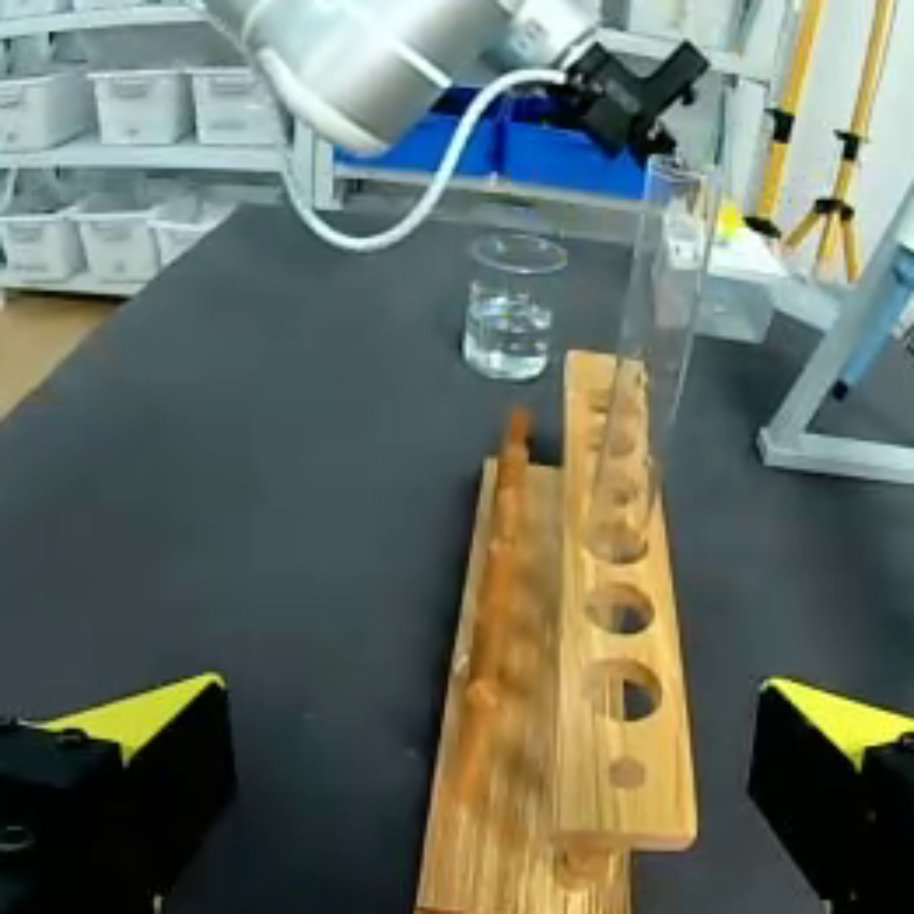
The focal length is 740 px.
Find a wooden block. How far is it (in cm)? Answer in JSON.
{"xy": [618, 730], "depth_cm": 17.7}
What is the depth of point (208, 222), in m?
1.93
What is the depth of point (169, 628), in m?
0.29
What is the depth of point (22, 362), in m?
1.83
